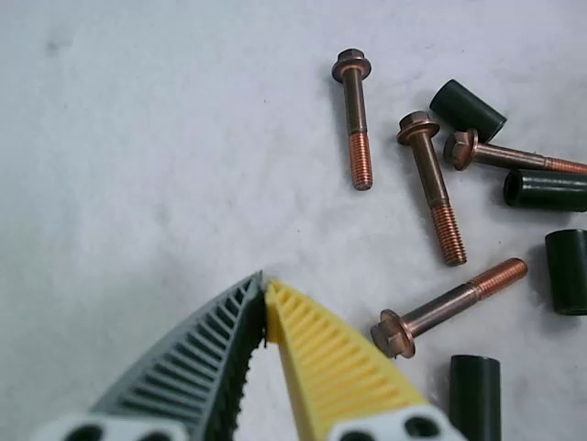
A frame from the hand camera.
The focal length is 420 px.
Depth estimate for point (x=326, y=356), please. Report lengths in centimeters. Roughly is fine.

10

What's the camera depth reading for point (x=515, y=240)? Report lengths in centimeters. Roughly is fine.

18

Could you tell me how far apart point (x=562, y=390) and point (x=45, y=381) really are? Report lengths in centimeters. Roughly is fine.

20

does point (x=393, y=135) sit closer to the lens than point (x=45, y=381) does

nope

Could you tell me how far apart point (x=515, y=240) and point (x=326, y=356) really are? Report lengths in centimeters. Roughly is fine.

12

